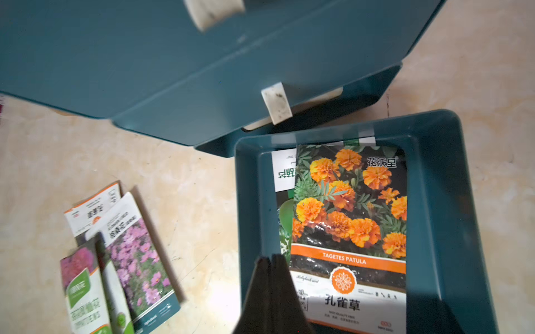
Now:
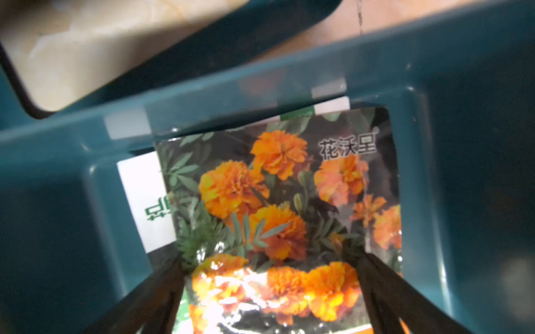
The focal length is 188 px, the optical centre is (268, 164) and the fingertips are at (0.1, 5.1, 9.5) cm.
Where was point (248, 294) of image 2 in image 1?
[321, 221]
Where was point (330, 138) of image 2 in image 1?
[373, 157]
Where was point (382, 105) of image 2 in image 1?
[398, 145]
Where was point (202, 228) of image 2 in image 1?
[306, 184]
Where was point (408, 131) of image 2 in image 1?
[413, 161]
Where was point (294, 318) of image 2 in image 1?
[341, 240]
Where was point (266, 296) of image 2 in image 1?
[329, 224]
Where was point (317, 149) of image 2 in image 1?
[366, 160]
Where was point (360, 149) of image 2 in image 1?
[388, 165]
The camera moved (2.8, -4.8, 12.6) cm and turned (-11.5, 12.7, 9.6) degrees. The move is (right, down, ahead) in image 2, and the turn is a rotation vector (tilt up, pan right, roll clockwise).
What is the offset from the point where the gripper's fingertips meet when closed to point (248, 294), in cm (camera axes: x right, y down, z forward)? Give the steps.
Same point in image 1: (321, 221)
Lens distortion: small
Corrected for the turn = (321, 221) rotated by (11.5, -12.7, -9.6) degrees = (282, 175)
Disparity in y = 175 − 294 = -119 px
Pixels from centre = 175 − 164 = 11 px
Depth = (focal length × move down − pixels from centre × move ahead) ÷ disparity = (188 × (-4.8) − 11 × 12.6) ÷ (-119) = (-902.4 − 138.6) ÷ (-119) = -1041 ÷ (-119) = 8.7 cm
Right of the camera ≈ -0.9 cm
Down from the camera ≈ 5.7 cm
From the fingertips = (right, down, depth) − fingertips = (-0.9, 5.7, 8.7) − (0.1, 5.1, 9.5) = (-1.0, 0.6, -0.8) cm
Is that point where the fingertips would close? yes
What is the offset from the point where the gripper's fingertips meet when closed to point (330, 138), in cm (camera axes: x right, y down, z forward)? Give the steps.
Same point in image 1: (373, 157)
Lens distortion: small, but non-square pixels can throw off triangulation
Estimated depth ≈ 9.1 cm
Right of the camera = (x − centre x) × depth ÷ focal length = (330 − 268) × 9.1 ÷ 188 = 3.0 cm
Down from the camera = (y − centre y) × depth ÷ focal length = (138 − 164) × 9.1 ÷ 188 = -1.3 cm
From the fingertips = (right, down, depth) − fingertips = (3.0, -1.3, 9.1) − (0.1, 5.1, 9.5) = (2.9, -6.4, -0.4) cm
Is that point where the fingertips would close? no
